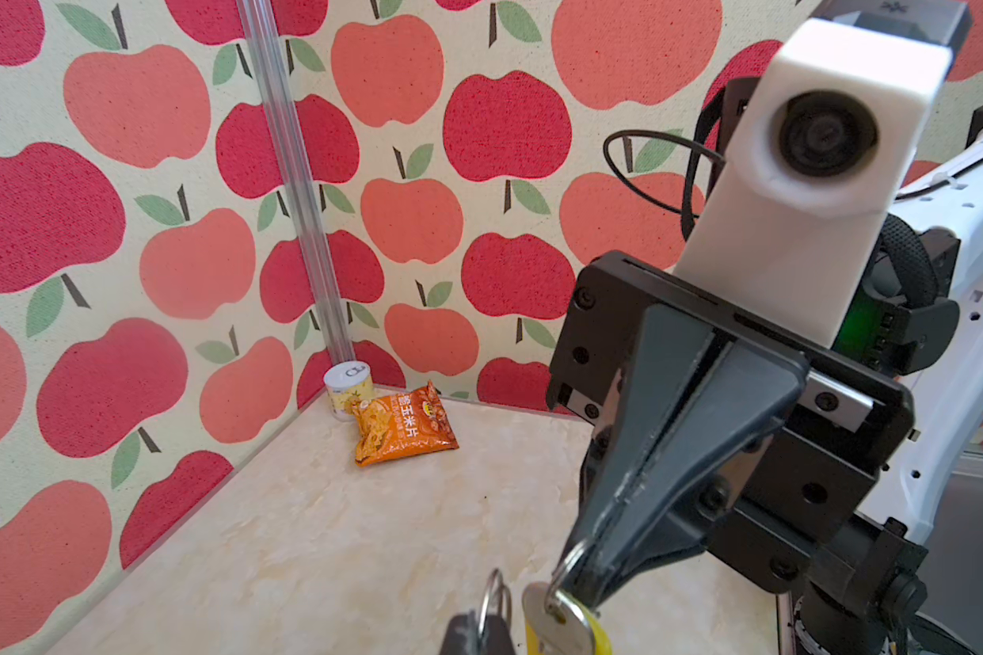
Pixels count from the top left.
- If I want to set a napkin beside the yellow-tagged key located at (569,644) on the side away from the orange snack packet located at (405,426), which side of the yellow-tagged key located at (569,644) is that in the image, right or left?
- Right.
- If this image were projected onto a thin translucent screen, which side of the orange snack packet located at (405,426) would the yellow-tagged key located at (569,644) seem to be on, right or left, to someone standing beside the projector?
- Right.
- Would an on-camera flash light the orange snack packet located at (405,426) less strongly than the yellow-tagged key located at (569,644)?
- Yes.
